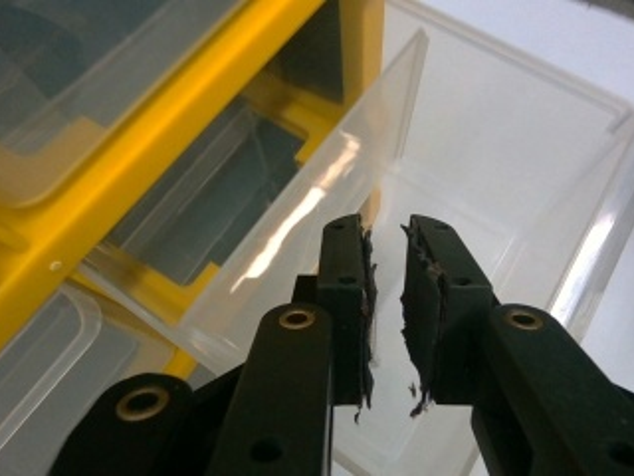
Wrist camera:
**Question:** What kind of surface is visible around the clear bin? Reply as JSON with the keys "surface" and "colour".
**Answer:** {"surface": "plain flat surface", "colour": "white"}

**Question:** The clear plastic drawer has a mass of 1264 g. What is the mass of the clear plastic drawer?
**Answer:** 1264 g

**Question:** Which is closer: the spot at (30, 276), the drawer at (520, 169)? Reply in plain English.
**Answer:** It's the spot at (30, 276).

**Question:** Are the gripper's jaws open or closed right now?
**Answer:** Open, with a narrow gap.

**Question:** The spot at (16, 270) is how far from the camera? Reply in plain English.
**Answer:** Depth: 8.6 centimetres.

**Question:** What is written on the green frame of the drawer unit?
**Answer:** The frame is yellow, with no visible writing.

